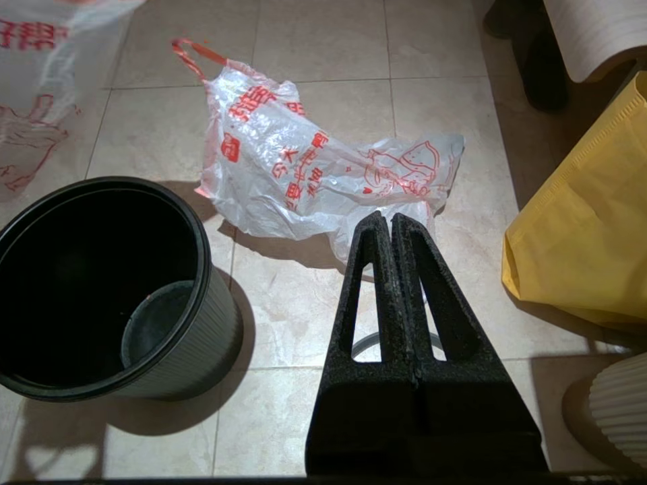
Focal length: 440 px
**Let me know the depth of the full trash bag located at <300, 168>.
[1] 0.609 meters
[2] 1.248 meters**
1

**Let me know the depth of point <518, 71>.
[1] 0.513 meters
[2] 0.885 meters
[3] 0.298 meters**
2

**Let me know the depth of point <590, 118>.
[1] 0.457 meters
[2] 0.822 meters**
2

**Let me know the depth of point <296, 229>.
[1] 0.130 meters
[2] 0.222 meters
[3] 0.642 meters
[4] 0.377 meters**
3

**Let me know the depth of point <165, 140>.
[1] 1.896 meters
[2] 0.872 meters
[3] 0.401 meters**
2

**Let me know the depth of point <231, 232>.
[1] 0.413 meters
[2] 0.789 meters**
2

